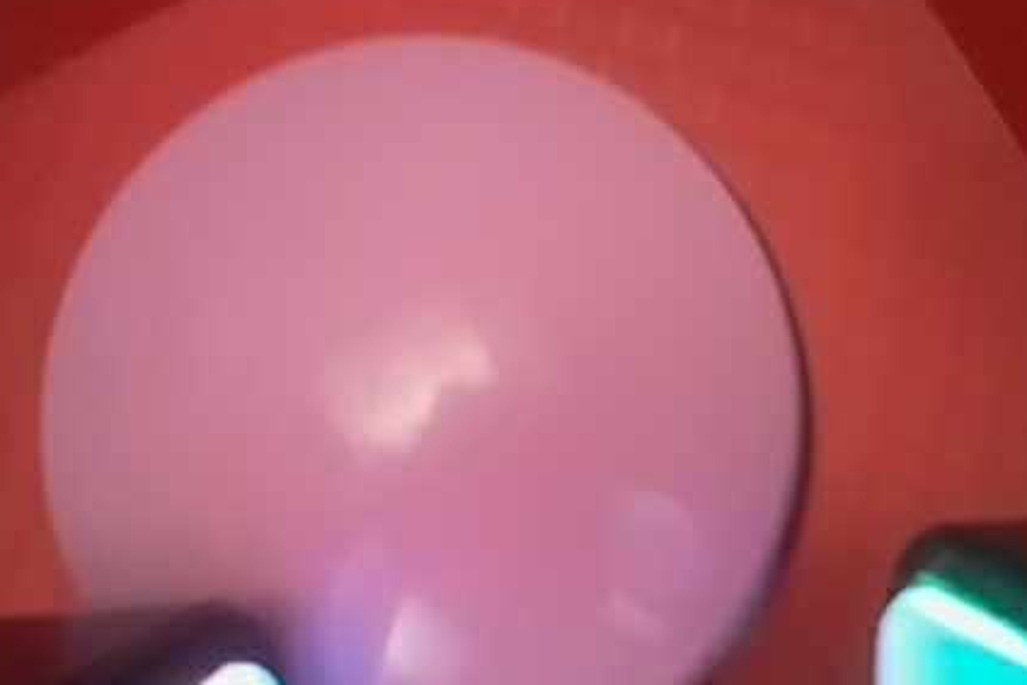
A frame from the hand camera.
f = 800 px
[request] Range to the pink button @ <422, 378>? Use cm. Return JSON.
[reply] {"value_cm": 7.3}
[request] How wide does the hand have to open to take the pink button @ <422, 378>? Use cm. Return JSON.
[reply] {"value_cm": 7.1}
